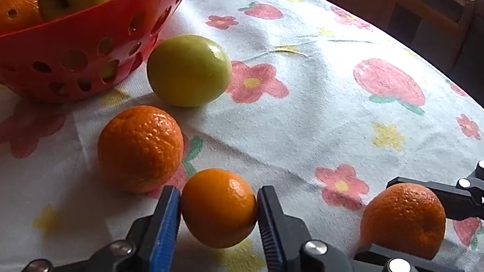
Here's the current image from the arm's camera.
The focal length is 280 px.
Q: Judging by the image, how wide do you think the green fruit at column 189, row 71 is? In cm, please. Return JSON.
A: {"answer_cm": 5}
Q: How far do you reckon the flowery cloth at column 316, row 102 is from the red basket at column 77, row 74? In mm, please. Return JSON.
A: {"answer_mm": 170}
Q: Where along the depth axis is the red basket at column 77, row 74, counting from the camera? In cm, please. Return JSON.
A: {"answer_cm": 16}
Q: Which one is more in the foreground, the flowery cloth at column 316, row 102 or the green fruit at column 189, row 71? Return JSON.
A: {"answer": "green fruit"}
